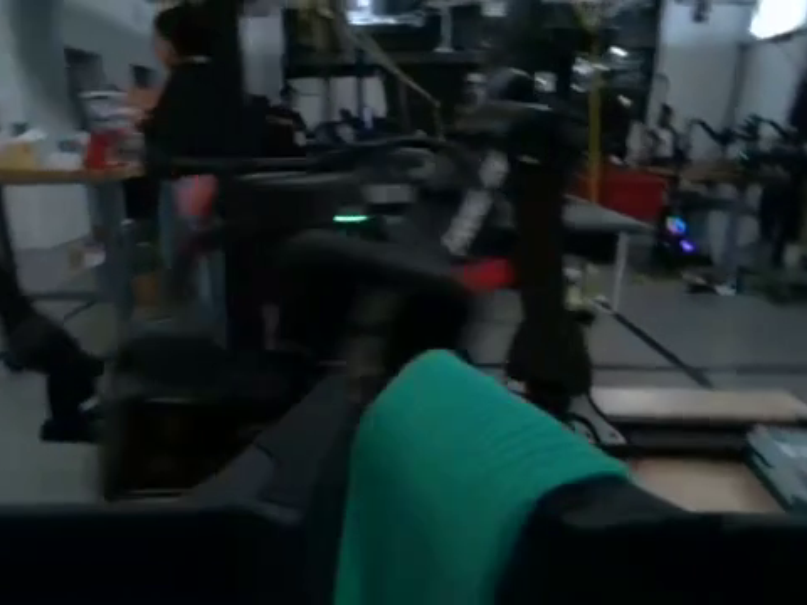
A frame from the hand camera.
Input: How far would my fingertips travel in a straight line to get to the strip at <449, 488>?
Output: The strip at <449, 488> is 3.3 centimeters away.
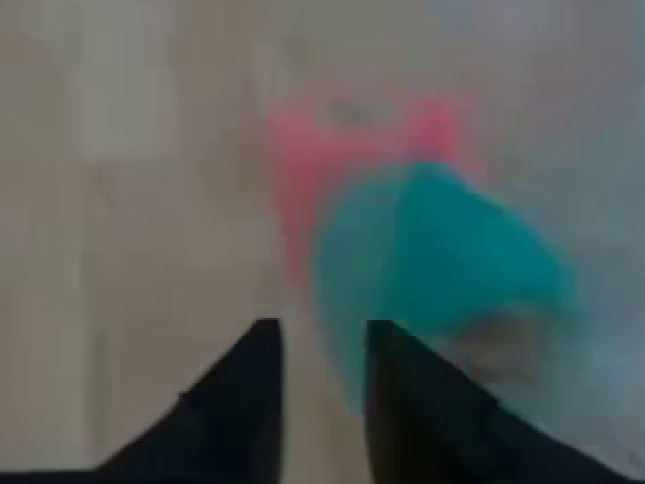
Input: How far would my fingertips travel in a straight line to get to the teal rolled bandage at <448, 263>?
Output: The teal rolled bandage at <448, 263> is 17.1 centimeters away.
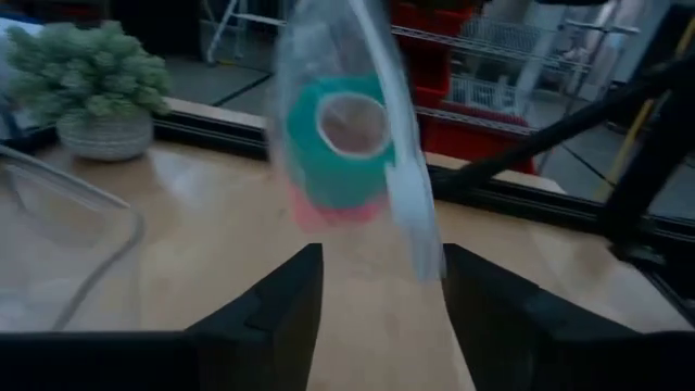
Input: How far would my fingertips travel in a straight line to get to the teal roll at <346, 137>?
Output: The teal roll at <346, 137> is 4.7 centimeters away.
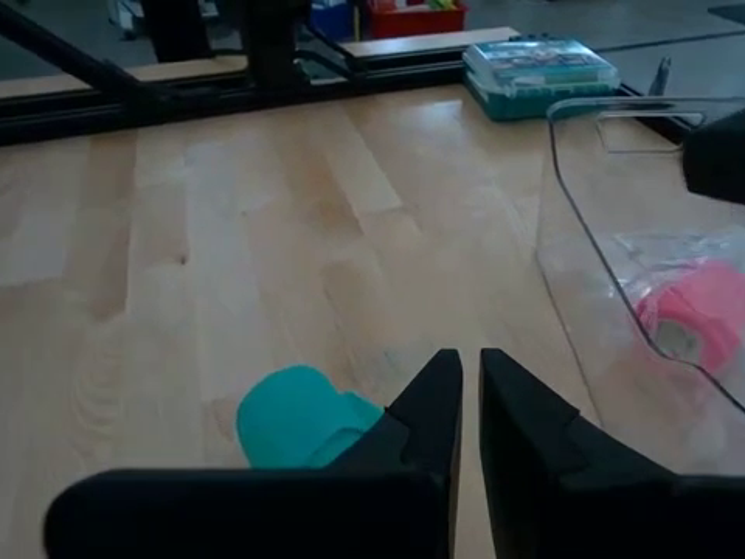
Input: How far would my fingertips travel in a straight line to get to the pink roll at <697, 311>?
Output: The pink roll at <697, 311> is 27.9 centimeters away.
